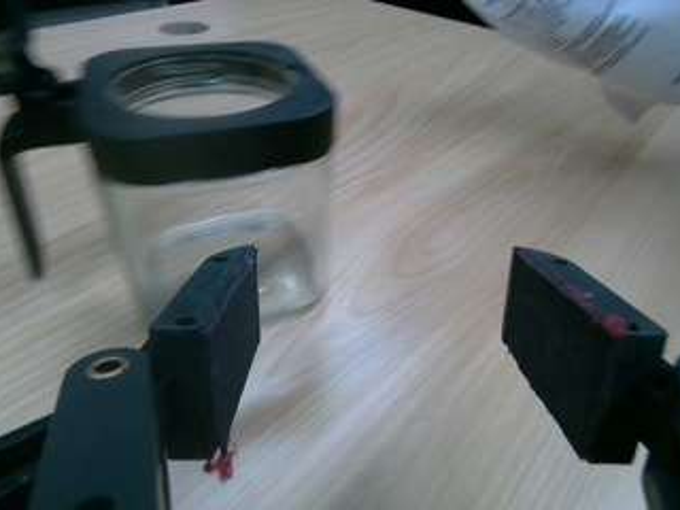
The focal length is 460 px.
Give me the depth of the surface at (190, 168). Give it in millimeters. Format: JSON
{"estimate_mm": 124}
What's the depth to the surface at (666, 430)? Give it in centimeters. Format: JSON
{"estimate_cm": 6.4}
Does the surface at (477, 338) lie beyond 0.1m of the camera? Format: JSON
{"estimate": true}
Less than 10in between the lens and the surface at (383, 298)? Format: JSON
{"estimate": true}
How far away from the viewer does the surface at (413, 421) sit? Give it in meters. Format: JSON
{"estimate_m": 0.150}
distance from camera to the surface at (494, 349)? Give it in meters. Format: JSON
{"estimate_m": 0.173}
